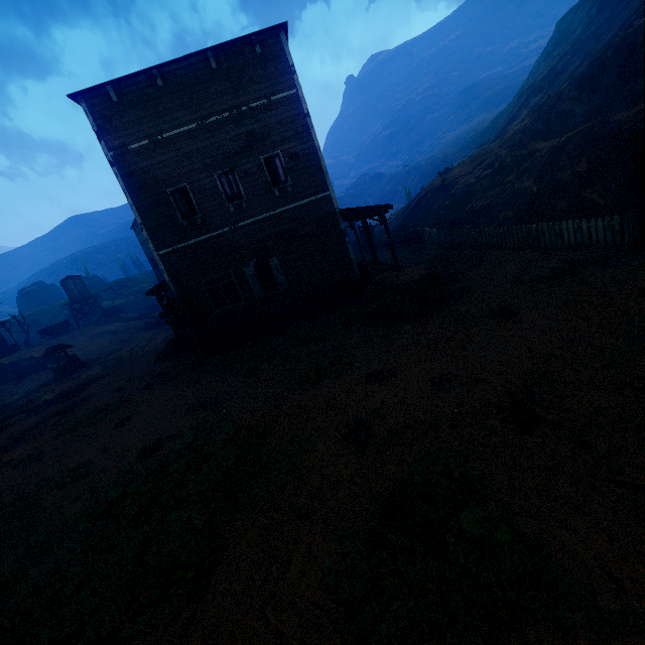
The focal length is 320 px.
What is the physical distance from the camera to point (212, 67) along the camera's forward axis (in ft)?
40.2

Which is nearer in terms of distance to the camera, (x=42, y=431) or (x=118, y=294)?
(x=42, y=431)

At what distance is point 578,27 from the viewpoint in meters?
44.0

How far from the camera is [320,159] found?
44.2 feet

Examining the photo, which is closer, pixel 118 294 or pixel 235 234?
pixel 235 234

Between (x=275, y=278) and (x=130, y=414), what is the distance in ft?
25.1

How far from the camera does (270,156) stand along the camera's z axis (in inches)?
523

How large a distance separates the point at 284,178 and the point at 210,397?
368 inches

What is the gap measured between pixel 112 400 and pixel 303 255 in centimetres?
1034

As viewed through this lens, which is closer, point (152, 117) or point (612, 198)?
point (612, 198)

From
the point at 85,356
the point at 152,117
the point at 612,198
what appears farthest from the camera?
the point at 85,356

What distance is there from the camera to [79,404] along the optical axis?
49.3 ft

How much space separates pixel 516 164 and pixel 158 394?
86.7ft

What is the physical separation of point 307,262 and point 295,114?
5.89 meters

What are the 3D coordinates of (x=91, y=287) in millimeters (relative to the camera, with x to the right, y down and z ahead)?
(-44466, -6684, 62000)

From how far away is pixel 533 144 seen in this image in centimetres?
2206

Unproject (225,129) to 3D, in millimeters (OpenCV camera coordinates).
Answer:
(-3864, -7667, 12812)

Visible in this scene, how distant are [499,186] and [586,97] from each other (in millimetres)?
7810

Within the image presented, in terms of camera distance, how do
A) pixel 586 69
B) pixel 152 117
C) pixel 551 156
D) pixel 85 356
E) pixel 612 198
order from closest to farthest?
pixel 612 198
pixel 152 117
pixel 551 156
pixel 586 69
pixel 85 356

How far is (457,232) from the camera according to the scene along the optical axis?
17.4 meters

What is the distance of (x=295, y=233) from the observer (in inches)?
554

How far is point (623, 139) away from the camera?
11.8m

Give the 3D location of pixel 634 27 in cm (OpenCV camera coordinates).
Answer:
(1948, -1841, 2014)
